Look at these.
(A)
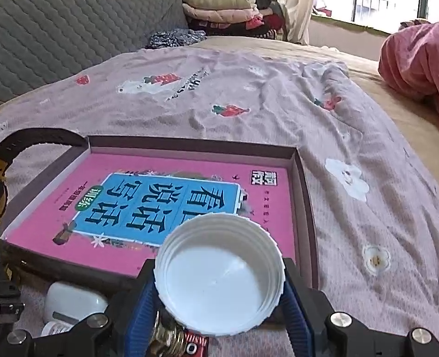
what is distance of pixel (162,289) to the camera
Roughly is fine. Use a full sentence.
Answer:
In camera coordinates, pixel (162,289) has a depth of 10 cm.
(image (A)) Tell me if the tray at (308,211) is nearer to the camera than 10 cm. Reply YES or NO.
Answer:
NO
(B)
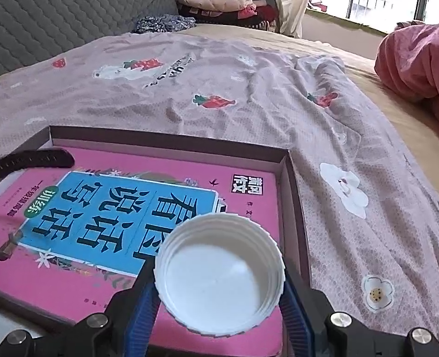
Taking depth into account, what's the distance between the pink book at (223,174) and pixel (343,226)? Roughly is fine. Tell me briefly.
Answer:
Straight-line distance, the pink book at (223,174) to pixel (343,226): 14 cm.
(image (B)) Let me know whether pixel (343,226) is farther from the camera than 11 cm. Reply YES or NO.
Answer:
YES
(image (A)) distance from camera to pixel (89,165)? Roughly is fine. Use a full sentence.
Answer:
The estimated depth of pixel (89,165) from the camera is 37 cm.
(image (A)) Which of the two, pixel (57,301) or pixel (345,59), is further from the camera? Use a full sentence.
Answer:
Between pixel (57,301) and pixel (345,59), the object deeper in the scene is pixel (345,59).
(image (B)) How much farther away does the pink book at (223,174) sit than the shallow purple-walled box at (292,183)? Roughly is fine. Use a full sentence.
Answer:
How much farther the pink book at (223,174) is than the shallow purple-walled box at (292,183) from the camera: 5 cm.
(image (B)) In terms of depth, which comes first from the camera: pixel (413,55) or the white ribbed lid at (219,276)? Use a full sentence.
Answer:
In the depth comparison of pixel (413,55) and the white ribbed lid at (219,276), the closer one is the white ribbed lid at (219,276).
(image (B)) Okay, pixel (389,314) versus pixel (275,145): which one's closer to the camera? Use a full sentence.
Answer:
Looking at pixel (389,314) and pixel (275,145), what sits nearer the lens is pixel (389,314).
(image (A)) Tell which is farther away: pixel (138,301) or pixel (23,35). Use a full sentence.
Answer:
Between pixel (138,301) and pixel (23,35), the one lying at greater depth is pixel (23,35).
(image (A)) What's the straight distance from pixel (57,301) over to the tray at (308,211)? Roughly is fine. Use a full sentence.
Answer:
Measured point to point, pixel (57,301) and the tray at (308,211) are 23 cm apart.
